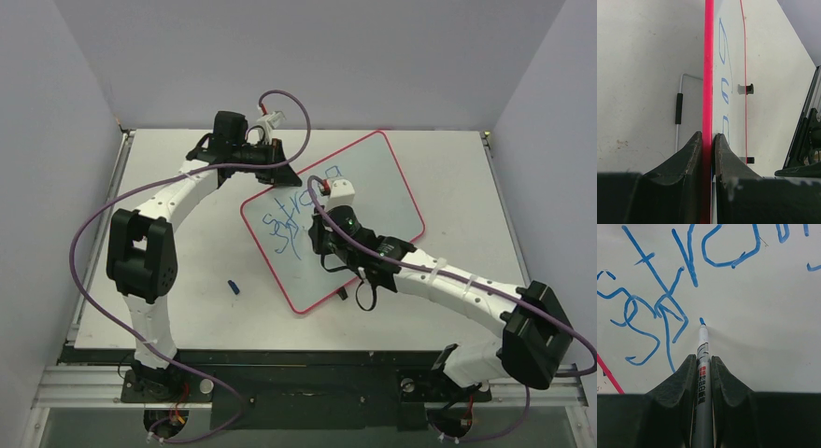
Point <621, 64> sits 30 centimetres from the camera.
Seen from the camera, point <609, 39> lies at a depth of 30 centimetres.
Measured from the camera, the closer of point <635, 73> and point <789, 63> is point <635, 73>.
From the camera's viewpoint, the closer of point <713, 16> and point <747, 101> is point <713, 16>.
